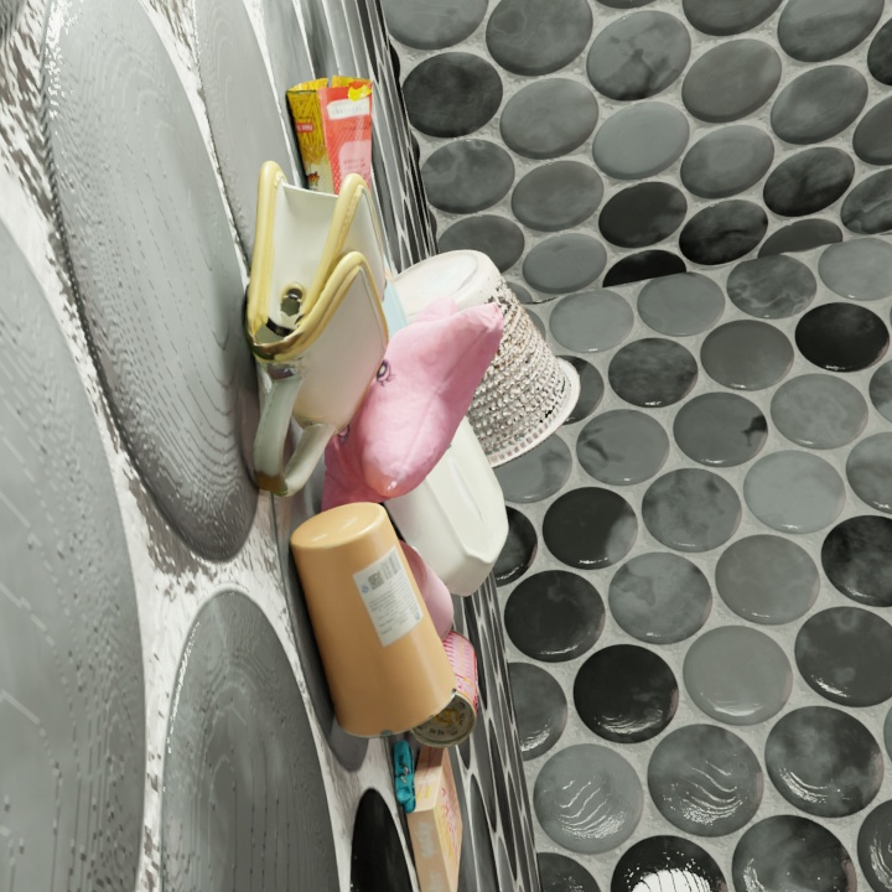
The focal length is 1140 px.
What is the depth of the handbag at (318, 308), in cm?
65.4
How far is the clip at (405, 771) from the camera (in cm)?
88.1
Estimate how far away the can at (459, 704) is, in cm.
99.6
